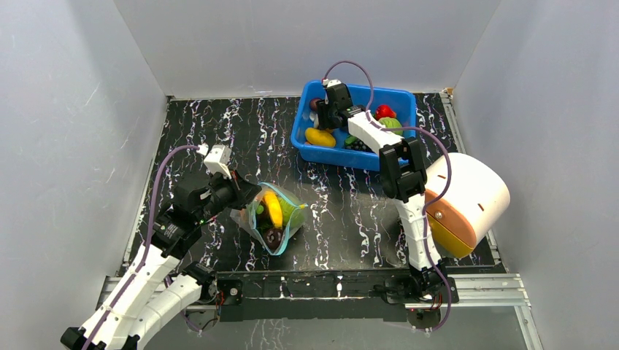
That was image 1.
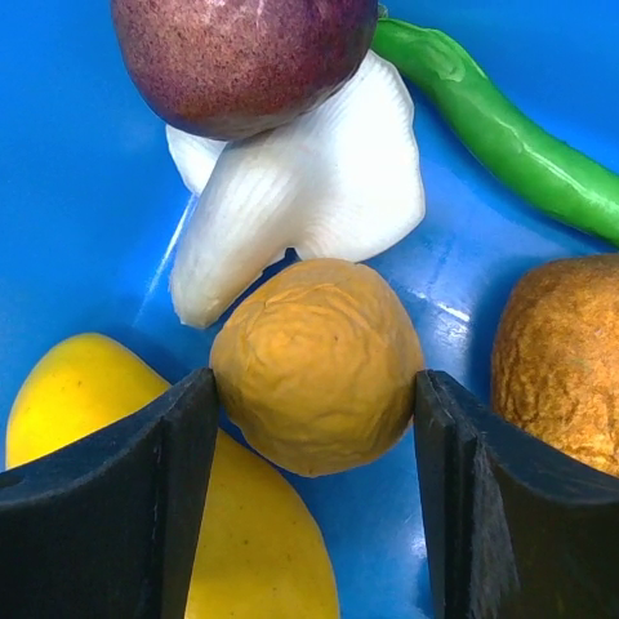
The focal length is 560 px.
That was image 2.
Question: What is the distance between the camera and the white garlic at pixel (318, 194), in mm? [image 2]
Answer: 158

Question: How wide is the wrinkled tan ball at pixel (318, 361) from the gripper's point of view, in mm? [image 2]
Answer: 52

